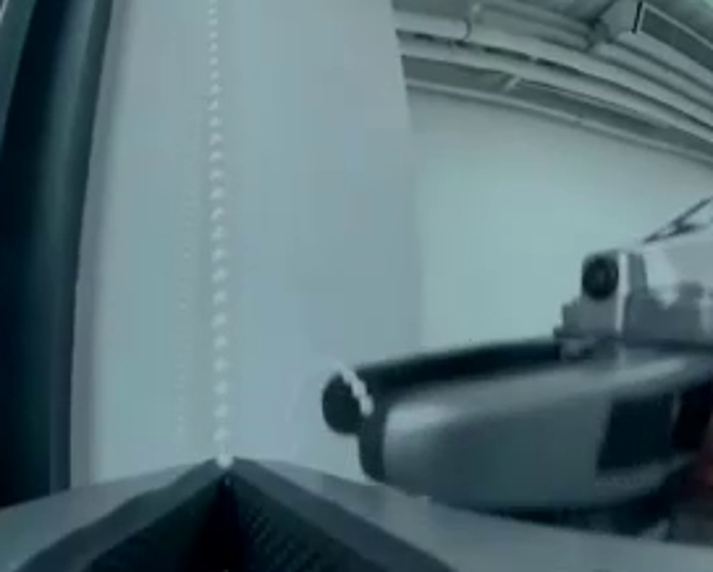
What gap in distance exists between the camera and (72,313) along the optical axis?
0.197 m

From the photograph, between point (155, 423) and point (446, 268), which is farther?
point (446, 268)

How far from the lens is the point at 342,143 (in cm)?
27.0

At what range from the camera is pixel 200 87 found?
243 millimetres

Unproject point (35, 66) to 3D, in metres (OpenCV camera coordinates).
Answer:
(-0.190, -0.142, 0.170)

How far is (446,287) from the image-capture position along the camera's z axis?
2.057 metres

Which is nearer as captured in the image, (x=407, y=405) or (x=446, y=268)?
(x=407, y=405)

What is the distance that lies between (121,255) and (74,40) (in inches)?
5.95

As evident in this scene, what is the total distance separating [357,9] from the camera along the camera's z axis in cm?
28.9

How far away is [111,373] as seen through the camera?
207 millimetres

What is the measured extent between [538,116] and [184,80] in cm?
268.2

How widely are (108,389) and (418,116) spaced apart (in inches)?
86.89

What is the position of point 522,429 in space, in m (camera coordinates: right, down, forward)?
(0.041, 0.033, 0.095)

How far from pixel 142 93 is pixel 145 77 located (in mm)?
14

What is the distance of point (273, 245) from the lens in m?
0.248

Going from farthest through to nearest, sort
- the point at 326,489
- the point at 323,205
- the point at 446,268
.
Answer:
the point at 446,268 > the point at 323,205 > the point at 326,489

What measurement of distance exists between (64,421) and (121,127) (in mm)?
200

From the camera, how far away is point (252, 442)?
0.231m

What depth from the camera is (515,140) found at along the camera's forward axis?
2.331 m

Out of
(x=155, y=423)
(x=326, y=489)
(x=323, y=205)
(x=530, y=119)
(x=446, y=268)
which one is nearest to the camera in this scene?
(x=326, y=489)

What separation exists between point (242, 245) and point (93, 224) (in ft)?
0.328

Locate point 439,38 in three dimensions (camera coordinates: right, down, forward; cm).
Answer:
(44.4, -113.4, 173.9)

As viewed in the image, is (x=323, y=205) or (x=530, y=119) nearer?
(x=323, y=205)
